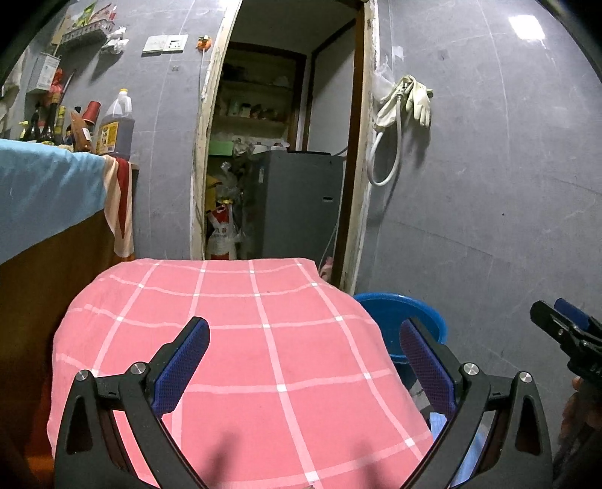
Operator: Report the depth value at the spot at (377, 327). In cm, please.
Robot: Estimated at 34.3 cm.
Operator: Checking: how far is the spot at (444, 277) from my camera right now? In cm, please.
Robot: I'd say 75.6 cm.
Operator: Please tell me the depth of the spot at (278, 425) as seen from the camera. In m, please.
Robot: Maybe 0.162 m.
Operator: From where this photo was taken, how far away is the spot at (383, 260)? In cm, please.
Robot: It's roughly 107.8 cm from the lens.
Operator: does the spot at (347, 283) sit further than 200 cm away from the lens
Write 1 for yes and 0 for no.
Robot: 0
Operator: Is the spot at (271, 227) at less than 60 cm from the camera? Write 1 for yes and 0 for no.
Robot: 0
